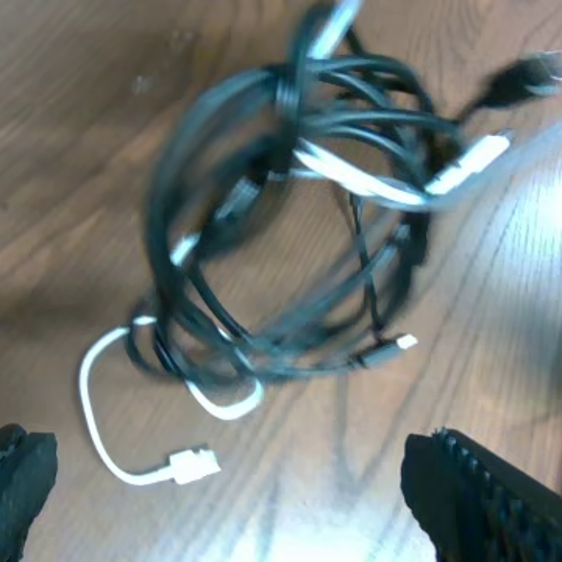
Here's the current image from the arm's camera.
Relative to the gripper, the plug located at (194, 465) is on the left.
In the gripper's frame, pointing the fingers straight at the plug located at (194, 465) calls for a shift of 2.3 cm left and 15.0 cm down.
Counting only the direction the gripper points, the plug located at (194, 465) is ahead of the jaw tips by 14.3 cm.
